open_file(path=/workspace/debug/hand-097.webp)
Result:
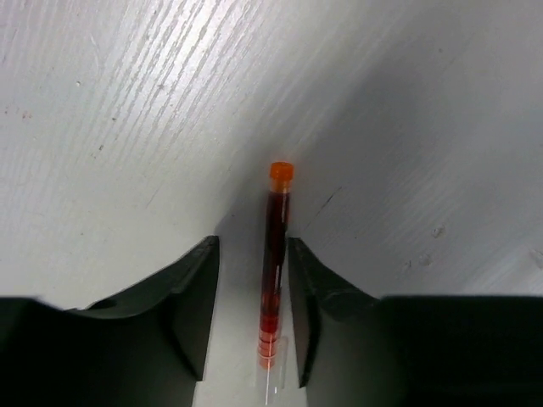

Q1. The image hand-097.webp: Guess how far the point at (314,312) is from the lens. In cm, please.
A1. 7.2 centimetres.

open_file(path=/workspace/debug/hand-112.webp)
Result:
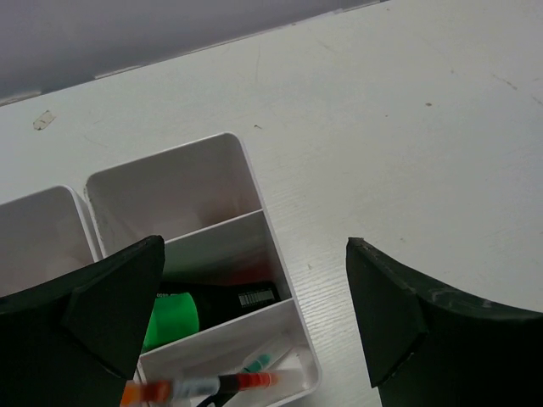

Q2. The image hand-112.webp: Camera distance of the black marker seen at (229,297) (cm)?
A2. 23.1 centimetres.

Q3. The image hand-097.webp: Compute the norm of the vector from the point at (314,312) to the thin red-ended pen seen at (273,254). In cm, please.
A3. 7.8 centimetres.

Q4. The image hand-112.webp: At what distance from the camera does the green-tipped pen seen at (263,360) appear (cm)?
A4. 25.8 centimetres.

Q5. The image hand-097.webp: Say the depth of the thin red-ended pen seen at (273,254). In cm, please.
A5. 14.9 centimetres.

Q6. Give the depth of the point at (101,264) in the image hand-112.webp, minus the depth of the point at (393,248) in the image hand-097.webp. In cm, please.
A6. -4.6 centimetres.

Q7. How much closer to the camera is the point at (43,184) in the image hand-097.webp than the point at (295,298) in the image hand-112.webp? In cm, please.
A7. 4.7 centimetres.

